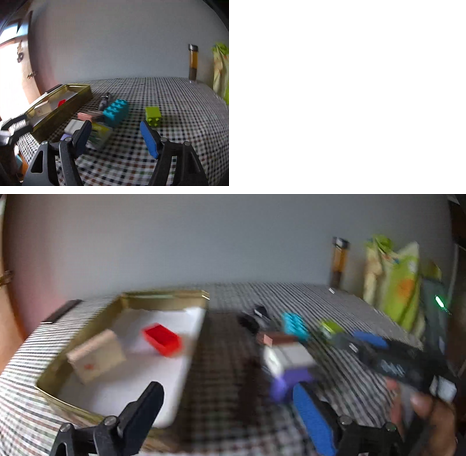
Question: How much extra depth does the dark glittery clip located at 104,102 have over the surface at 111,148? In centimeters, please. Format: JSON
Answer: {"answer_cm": 9.5}

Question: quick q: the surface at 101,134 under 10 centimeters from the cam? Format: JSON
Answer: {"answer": false}

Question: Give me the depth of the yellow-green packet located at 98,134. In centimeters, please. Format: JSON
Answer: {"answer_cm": 15.1}

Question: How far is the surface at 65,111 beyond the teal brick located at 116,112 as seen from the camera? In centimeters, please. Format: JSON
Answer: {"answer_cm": 5.2}

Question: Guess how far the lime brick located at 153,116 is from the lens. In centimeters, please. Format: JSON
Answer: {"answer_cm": 16.6}

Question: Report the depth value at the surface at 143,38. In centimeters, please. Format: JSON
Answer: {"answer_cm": 37.7}

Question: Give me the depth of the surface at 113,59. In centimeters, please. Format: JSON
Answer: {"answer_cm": 48.6}

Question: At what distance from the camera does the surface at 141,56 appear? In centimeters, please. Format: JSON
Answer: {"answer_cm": 43.4}

